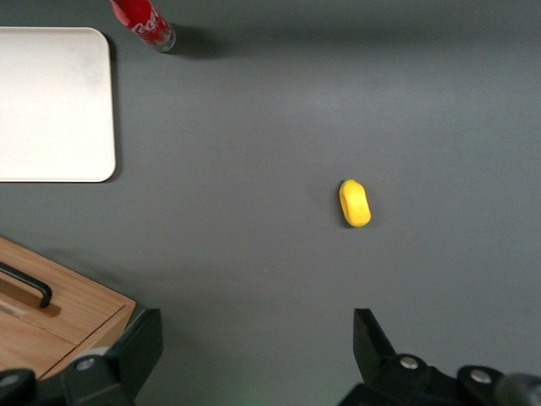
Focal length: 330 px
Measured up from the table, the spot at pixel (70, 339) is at 6.2 inches.
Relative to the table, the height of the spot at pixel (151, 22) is 3.7 inches.
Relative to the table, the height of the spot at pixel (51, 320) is 5.4 inches.
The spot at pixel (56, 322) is 5.4 inches above the table.
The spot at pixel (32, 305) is 4.9 inches above the table.
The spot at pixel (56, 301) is 3.9 inches above the table.
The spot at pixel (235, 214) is 0.0 inches above the table.
